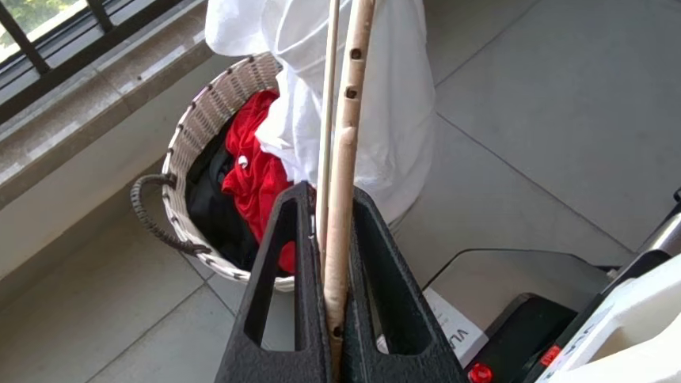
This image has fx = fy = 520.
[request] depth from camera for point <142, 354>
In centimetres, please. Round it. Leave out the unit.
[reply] 96
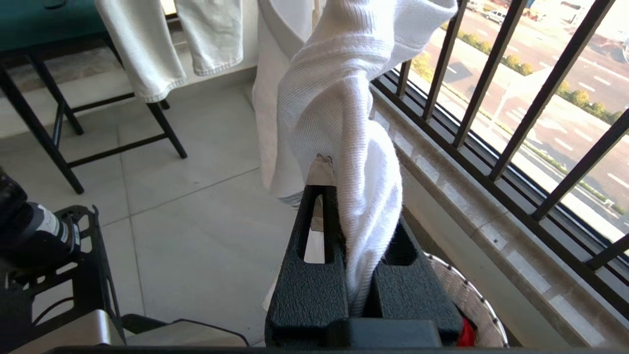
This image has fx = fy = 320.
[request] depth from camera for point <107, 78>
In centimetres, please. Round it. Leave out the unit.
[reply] 149
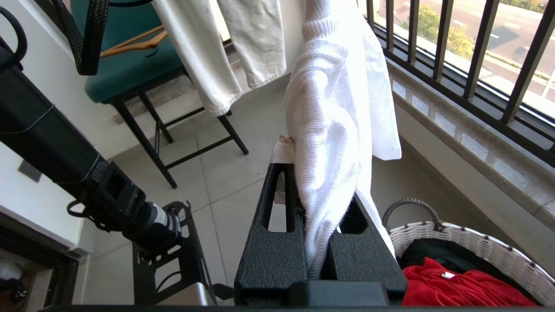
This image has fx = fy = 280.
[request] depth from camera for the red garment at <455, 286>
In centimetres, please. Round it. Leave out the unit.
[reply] 53
